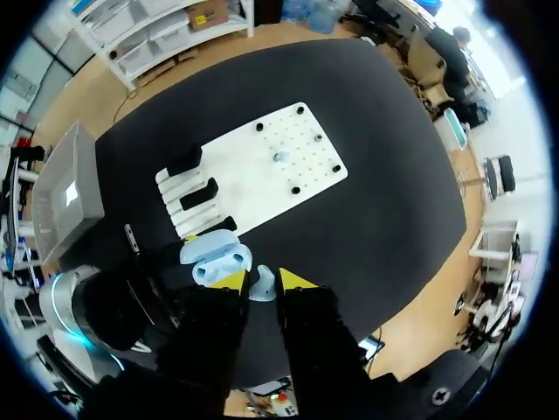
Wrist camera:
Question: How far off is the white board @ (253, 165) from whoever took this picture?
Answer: 0.286 metres.

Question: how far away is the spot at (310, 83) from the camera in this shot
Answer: 0.309 metres.

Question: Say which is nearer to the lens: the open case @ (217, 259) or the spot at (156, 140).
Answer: The open case @ (217, 259).

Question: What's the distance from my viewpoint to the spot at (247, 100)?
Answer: 0.301 metres.

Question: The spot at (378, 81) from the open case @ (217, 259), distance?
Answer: 0.502 metres.

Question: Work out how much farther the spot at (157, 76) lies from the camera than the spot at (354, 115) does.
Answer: 0.782 metres.

